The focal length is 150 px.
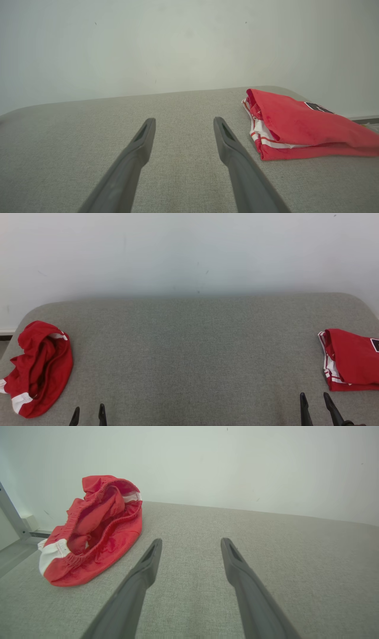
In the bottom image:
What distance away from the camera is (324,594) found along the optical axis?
210 mm

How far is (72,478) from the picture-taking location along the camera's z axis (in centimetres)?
61.3

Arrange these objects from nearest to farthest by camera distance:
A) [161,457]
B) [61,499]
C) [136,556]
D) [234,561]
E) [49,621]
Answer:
[234,561]
[49,621]
[136,556]
[161,457]
[61,499]

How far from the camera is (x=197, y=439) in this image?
1.706 feet

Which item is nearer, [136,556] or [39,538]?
[136,556]

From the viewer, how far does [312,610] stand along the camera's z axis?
19.1cm

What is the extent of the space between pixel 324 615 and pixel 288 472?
56.5cm

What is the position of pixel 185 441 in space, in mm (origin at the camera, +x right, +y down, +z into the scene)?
(-15, -364, 525)

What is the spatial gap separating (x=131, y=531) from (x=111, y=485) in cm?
8.8

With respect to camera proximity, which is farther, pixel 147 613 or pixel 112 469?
pixel 112 469

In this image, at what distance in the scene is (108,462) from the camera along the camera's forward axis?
0.577 meters

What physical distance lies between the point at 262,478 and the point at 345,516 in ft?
1.502

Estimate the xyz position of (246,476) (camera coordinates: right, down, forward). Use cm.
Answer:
(22.7, -25.2, 57.6)

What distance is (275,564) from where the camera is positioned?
24.9cm

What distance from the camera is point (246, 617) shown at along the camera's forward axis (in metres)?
0.068

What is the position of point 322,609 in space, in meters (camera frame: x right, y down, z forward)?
(0.186, 0.100, 0.192)

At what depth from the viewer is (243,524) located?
0.362 meters

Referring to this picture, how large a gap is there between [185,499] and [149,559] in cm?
58.4

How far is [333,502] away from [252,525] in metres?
0.553

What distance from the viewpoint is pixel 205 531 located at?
319 millimetres

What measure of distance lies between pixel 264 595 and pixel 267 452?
24.94 inches

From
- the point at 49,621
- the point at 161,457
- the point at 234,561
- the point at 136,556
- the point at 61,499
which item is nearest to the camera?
the point at 234,561

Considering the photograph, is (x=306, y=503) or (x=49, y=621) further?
(x=306, y=503)
